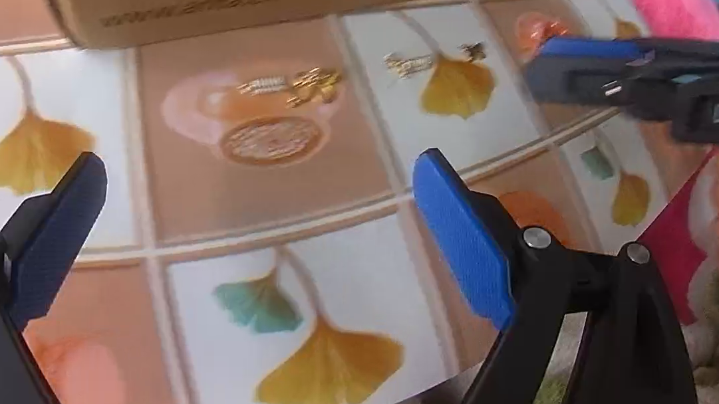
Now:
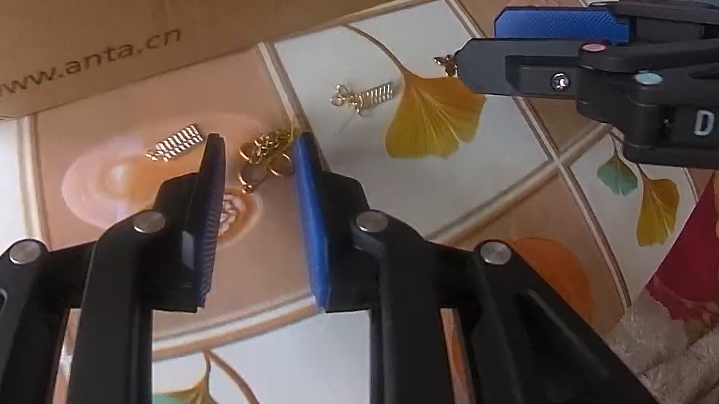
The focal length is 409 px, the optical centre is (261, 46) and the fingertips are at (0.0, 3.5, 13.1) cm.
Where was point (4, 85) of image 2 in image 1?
[127, 14]
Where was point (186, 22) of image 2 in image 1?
out of view
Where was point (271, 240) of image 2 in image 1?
[334, 159]
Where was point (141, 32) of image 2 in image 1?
out of view
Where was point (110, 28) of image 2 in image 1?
out of view
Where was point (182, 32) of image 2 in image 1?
out of view
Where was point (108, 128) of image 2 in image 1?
[207, 63]
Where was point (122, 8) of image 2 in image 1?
out of view
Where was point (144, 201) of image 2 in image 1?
[237, 122]
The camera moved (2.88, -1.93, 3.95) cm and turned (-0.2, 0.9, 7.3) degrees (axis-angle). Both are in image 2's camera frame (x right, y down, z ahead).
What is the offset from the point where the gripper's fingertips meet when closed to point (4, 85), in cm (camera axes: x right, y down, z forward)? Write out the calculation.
In image 1: (127, 14)
Lens distortion: too large to triangulate
Depth ≈ 11.7 cm
Right of the camera ≈ -8.6 cm
Down from the camera ≈ 1.3 cm
From the fingertips = (right, down, depth) - fingertips = (-8.6, 1.3, 11.7) - (0.0, 3.5, 13.1) = (-8.6, -2.2, -1.4) cm
If I closed now, would that point be between the fingertips? no
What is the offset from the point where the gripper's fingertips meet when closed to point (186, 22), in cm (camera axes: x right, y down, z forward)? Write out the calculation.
In image 1: out of view, so can't triangulate
Depth ≈ 13.2 cm
Right of the camera = (x - centre x) * depth / focal length = (186 - 261) * 13.2 / 409 = -2.4 cm
Down from the camera = (y - centre y) * depth / focal length = (22 - 46) * 13.2 / 409 = -0.8 cm
From the fingertips = (right, down, depth) - fingertips = (-2.4, -0.8, 13.2) - (0.0, 3.5, 13.1) = (-2.4, -4.3, 0.1) cm
If I closed now, would that point be between the fingertips? no
